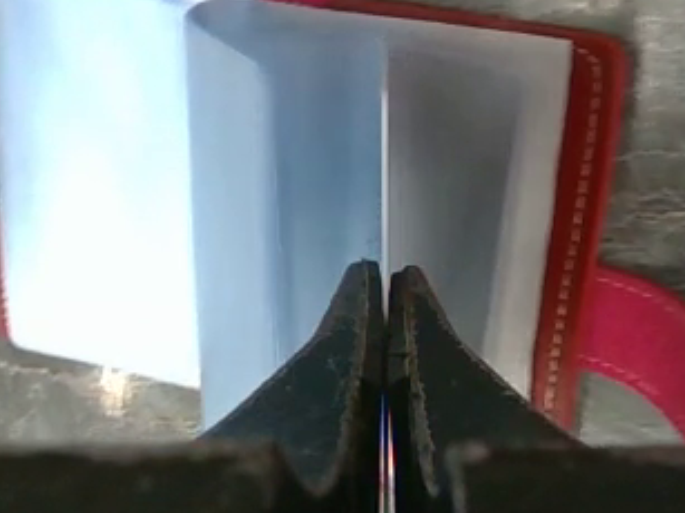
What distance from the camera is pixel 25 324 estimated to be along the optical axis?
0.239 m

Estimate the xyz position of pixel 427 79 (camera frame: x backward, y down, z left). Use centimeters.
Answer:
(-16.3, -3.4, -1.6)

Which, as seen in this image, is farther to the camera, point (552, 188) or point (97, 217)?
point (97, 217)

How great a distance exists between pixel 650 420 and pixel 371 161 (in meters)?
0.073

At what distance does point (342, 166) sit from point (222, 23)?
0.133 feet

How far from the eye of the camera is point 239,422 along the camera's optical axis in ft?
0.288

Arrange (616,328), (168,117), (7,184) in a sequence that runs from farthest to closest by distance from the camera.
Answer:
(7,184)
(168,117)
(616,328)

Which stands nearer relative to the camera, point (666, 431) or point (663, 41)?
point (663, 41)

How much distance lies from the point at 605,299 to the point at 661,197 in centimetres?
2.3

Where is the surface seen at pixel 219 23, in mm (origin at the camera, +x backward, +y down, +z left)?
(-186, -50, 26)

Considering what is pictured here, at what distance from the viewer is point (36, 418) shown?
0.930 ft

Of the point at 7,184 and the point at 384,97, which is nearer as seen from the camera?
the point at 384,97

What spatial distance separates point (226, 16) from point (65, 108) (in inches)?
2.05

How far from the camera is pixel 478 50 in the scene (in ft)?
0.508

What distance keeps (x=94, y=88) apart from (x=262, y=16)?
0.050 metres

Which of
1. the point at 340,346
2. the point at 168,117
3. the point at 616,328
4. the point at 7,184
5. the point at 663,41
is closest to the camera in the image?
the point at 340,346

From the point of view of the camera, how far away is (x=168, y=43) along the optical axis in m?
0.193

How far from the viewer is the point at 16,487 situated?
0.116 feet

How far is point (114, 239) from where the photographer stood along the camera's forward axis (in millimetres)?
219

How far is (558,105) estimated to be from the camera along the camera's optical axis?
5.94 inches

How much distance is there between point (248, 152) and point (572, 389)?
0.085m

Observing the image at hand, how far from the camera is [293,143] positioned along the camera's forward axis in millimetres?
188

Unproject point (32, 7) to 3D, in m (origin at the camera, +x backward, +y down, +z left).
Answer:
(-0.207, -0.059, 0.073)
